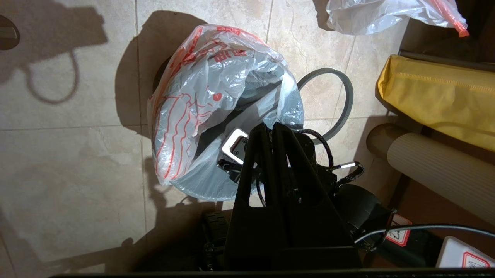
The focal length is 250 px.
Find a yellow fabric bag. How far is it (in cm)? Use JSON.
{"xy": [442, 94], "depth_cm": 70.6}
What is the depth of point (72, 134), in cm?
55.5
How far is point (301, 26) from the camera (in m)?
0.659
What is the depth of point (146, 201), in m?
0.701
